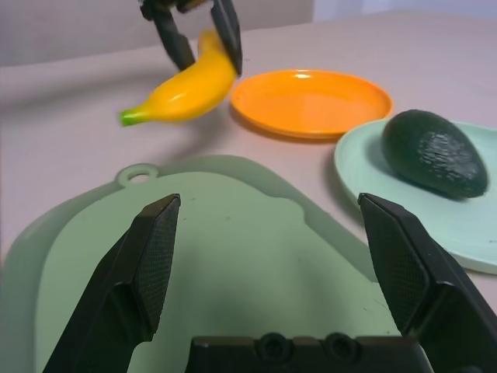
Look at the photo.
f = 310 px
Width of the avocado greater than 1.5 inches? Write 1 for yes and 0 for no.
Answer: 1
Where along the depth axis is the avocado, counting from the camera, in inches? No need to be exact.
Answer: 9 inches.
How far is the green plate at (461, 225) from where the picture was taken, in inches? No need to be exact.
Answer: 9 inches.
